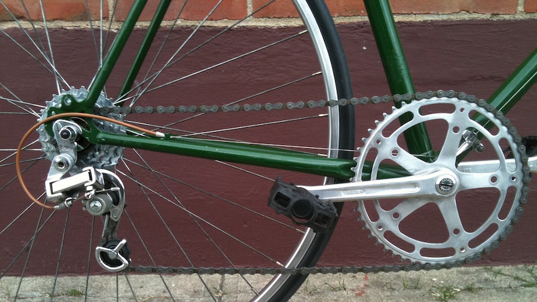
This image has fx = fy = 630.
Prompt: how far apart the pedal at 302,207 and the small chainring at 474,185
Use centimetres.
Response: I get 20.2 cm.

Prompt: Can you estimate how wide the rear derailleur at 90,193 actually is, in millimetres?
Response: About 81 mm.

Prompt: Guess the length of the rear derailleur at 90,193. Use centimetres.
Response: 18.8 cm or so.

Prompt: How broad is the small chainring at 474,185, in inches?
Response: Maybe 8.1 in.

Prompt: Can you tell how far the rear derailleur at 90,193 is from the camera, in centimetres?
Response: The depth is 72.5 cm.

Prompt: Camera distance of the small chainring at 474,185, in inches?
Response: It's roughly 28.8 in from the lens.

